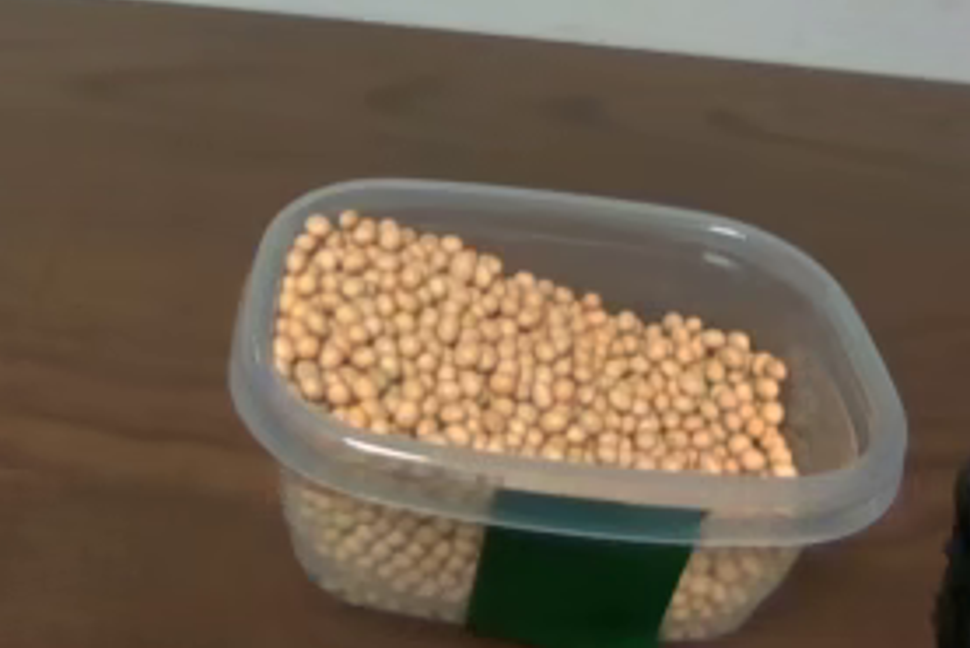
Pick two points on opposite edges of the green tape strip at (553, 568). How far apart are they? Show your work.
Actual span ≈ 4.5 cm
Opposite edges: (484, 553), (672, 595)
Span in pixels = sqrt((672 - 484)^2 + (595 - 553)^2) = 193 px
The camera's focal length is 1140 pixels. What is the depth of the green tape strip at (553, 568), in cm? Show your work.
Distance = focal length * actual span / span in pixels = 1140 * 4.5 / 193 = 26.6 cm
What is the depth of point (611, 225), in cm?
33.2
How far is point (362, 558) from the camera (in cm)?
27.9
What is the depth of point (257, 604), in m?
0.292
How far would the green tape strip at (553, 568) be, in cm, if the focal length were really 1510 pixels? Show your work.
Distance = focal length * actual span / span in pixels = 1510 * 4.5 / 193 = 35.2 cm
